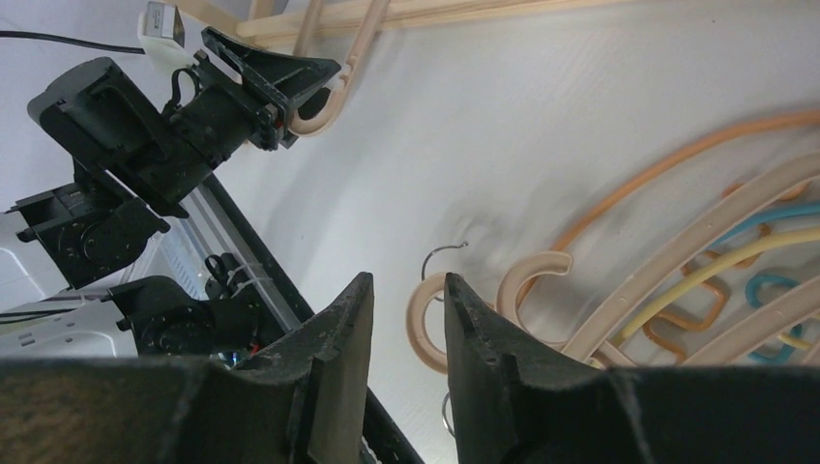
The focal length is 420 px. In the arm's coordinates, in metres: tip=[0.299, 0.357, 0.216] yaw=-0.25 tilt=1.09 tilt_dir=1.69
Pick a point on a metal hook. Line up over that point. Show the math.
Metal hook: at (448, 246)
Going straight down, the gripper lands at: (547, 274)
Offset right in the image ≈ -0.098 m
Offset up in the image ≈ 0.023 m
Image right, in the arm's axes = (cos(yaw), sin(yaw)) = (cos(-0.25), sin(-0.25)) = (0.969, -0.247)
Image up, in the arm's axes = (-sin(yaw), cos(yaw)) = (0.247, 0.969)
Move = offset right × image right + offset up × image up = -0.098 × (0.969, -0.247) + 0.023 × (0.247, 0.969) = (-0.089, 0.046) m
Target = tip + move = (0.299, 0.357) + (-0.089, 0.046) = (0.210, 0.403) m
Length of the move = √((-0.089)² + 0.046²) = 0.100 m
Lined up to begin with (within 0.02 m)? 0.100 ≥ 0.02, so no
